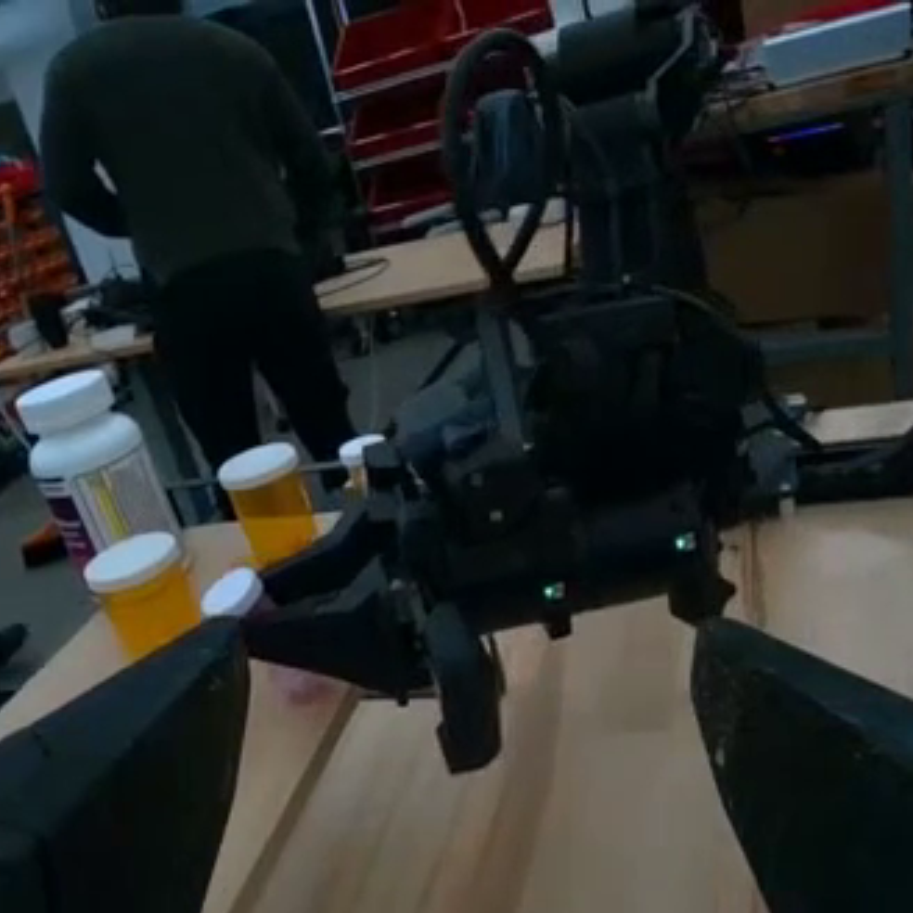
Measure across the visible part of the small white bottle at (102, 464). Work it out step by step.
Actual span ≈ 6.1 cm
Edge pixels: (42, 490), (145, 447)
Apparent span = sqrt((145 - 42)^2 + (490 - 447)^2) = 112 px
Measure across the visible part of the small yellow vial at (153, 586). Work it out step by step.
Actual span ≈ 4.0 cm
Edge pixels: (106, 612), (182, 571)
Apparent span = sqrt((182 - 106)^2 + (612 - 571)^2) = 86 px
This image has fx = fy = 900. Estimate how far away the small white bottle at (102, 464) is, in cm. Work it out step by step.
Distance = focal length * actual span / apparent span = 900 * 6.1 / 112 = 49.0 cm
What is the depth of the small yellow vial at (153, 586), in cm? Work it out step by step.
Distance = focal length * actual span / apparent span = 900 * 4.0 / 86 = 41.9 cm
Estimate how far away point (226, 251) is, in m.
1.835
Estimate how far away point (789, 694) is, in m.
0.086
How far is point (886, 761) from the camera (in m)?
0.072
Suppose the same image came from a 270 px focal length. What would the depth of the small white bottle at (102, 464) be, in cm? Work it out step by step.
Distance = focal length * actual span / apparent span = 270 * 6.1 / 112 = 14.7 cm
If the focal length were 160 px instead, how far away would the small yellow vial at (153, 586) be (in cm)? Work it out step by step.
Distance = focal length * actual span / apparent span = 160 * 4.0 / 86 = 7.4 cm
